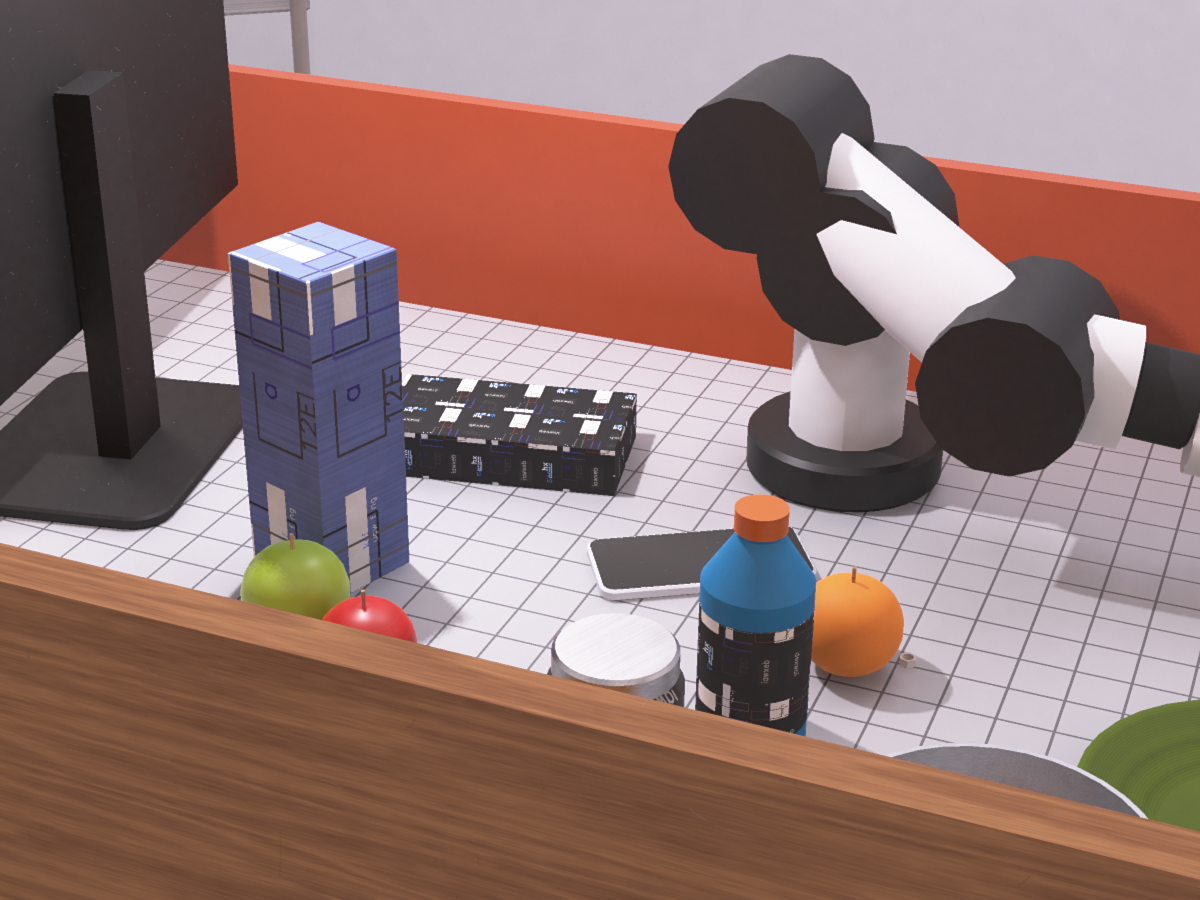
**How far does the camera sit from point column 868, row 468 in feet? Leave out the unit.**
4.4

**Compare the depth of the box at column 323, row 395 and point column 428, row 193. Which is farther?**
point column 428, row 193

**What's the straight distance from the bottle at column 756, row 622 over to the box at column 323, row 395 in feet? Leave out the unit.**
1.0

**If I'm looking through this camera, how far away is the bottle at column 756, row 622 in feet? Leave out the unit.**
3.4

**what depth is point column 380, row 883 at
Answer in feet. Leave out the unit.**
2.0

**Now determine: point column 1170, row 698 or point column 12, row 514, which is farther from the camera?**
point column 12, row 514

